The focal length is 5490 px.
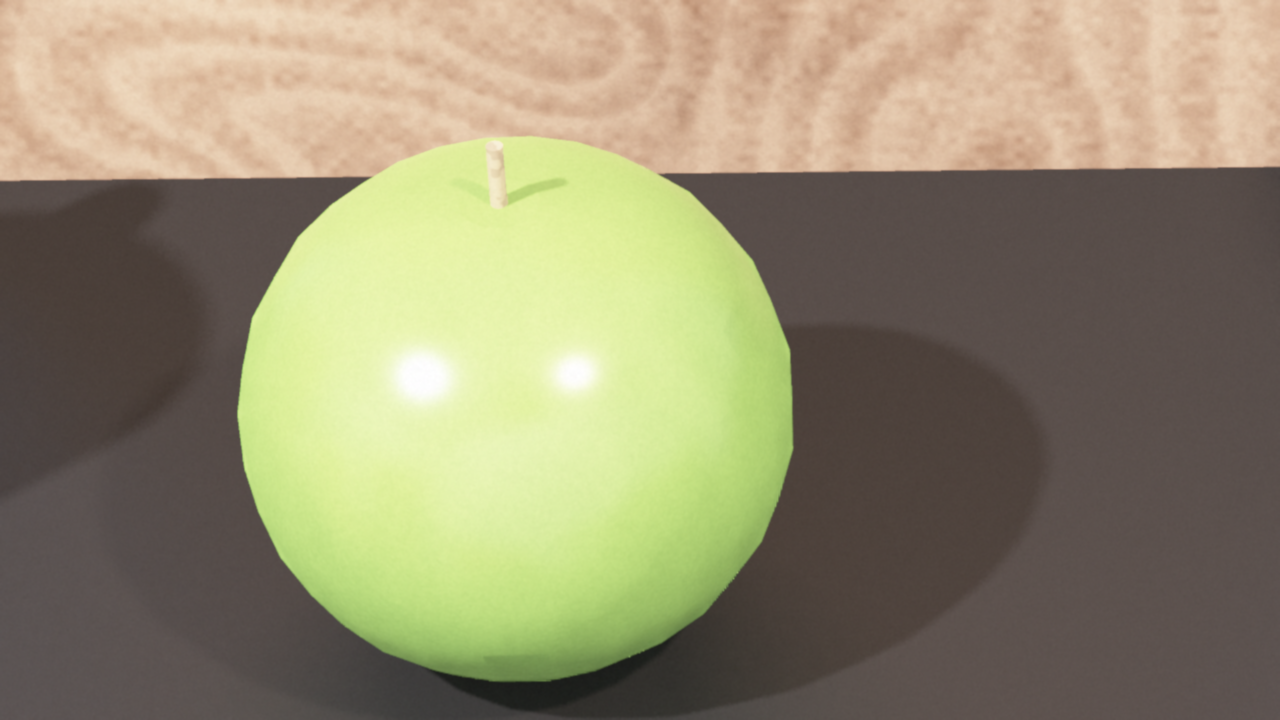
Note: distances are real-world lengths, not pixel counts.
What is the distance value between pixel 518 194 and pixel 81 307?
5.22 inches

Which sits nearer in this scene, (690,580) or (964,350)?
(690,580)

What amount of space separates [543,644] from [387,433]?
0.040 m

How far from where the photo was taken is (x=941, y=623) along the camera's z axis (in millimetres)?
822

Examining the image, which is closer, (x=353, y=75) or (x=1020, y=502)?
(x=1020, y=502)

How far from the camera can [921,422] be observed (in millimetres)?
860

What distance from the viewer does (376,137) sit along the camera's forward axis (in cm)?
91.4

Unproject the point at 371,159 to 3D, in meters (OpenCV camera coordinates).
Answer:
(-0.045, -0.034, 0.917)

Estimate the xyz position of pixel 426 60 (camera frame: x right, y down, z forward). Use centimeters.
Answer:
(-3.5, -4.9, 90.4)

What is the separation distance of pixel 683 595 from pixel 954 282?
11.8 centimetres

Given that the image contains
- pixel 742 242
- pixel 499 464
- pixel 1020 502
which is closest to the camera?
pixel 499 464

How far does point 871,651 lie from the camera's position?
818mm

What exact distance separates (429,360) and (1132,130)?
0.179m

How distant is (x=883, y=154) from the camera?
2.989 ft

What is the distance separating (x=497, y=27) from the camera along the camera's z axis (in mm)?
899

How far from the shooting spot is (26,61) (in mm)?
909

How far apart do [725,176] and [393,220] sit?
0.138 m

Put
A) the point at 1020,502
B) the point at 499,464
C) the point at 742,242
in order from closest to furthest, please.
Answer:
the point at 499,464 → the point at 1020,502 → the point at 742,242

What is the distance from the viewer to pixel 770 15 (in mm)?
895

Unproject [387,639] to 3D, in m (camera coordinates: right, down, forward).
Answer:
(-0.037, 0.040, 0.794)

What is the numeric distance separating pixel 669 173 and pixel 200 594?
0.414 ft

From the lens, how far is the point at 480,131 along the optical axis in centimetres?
91.3
